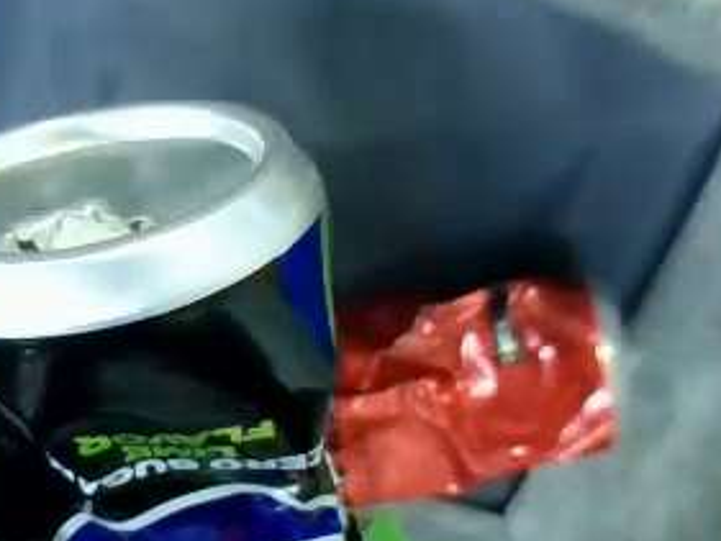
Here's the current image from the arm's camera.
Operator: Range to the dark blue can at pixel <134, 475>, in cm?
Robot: about 9.3 cm
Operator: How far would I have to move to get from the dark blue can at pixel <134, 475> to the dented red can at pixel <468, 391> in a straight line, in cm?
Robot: about 14.9 cm
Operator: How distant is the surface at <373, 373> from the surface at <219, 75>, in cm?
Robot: about 8.5 cm
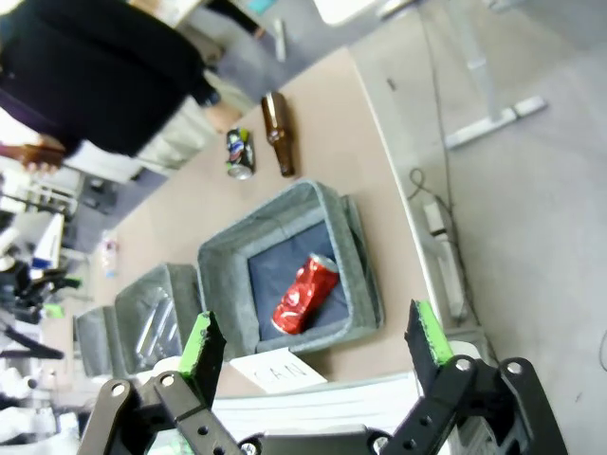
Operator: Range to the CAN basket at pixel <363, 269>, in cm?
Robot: about 48.2 cm
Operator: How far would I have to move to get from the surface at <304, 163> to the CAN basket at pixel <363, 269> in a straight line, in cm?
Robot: about 24.7 cm
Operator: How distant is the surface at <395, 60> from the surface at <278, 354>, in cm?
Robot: about 163.1 cm
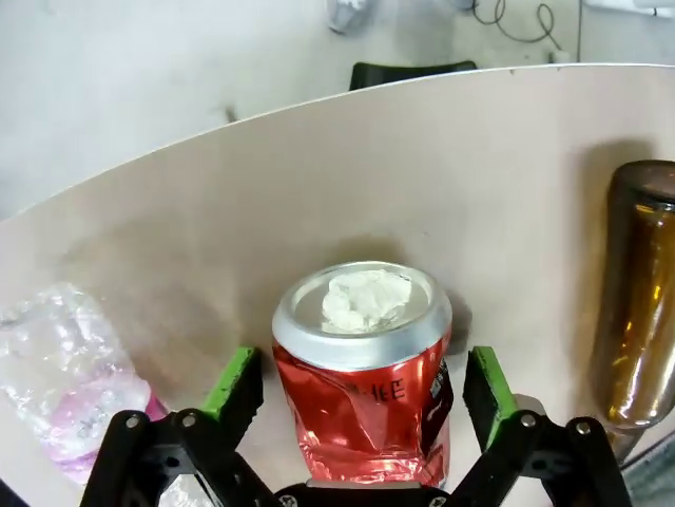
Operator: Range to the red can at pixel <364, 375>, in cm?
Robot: about 9.7 cm
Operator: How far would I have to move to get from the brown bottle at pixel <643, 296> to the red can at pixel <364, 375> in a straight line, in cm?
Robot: about 10.1 cm
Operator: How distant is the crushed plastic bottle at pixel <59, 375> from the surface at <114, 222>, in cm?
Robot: about 5.6 cm
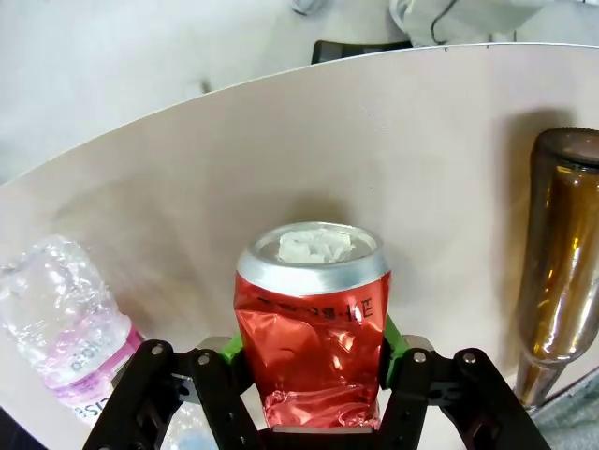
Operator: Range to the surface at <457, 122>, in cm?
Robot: about 11.8 cm
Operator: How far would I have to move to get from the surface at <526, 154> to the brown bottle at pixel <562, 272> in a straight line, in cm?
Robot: about 5.4 cm
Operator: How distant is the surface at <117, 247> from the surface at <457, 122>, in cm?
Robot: about 15.0 cm
